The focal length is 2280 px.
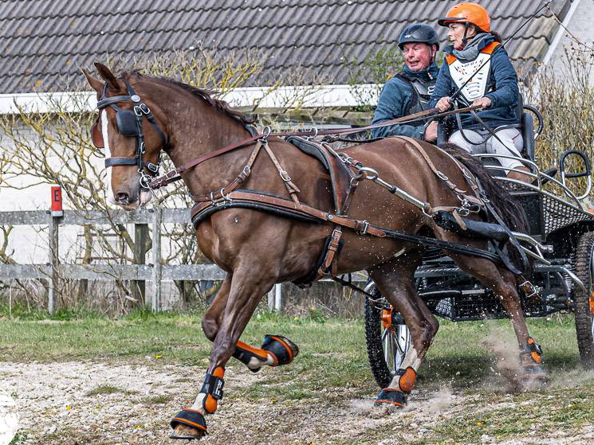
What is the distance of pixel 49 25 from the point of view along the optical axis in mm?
34192

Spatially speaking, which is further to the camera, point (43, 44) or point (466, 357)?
point (43, 44)

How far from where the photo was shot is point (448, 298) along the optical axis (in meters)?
15.6

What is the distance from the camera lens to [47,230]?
32.5 meters

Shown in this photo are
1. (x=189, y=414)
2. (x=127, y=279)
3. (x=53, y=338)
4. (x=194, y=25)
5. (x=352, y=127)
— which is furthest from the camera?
(x=194, y=25)

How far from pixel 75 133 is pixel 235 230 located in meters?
13.7

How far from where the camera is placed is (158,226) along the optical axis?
25.7 metres

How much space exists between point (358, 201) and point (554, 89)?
11.3 metres

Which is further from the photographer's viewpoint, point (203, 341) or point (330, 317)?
point (330, 317)

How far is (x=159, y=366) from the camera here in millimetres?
18188

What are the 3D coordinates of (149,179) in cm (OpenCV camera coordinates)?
(-79, -23, 1227)

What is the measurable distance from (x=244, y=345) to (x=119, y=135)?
4.82ft

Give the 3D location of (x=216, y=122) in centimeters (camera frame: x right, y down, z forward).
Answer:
(-45, -56, 1285)

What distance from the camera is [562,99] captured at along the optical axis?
24.1 m

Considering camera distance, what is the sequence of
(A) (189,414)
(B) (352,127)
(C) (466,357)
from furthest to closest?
(C) (466,357) → (B) (352,127) → (A) (189,414)

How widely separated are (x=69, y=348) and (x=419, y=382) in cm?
575

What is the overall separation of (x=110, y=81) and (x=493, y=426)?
2775 mm

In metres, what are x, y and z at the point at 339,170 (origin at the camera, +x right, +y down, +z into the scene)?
(0.25, -0.30, 13.23)

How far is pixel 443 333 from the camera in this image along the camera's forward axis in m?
22.1

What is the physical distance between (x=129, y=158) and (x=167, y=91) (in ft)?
2.08

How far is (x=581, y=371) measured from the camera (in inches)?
611

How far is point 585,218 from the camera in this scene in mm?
15758

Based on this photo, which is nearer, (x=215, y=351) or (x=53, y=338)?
(x=215, y=351)
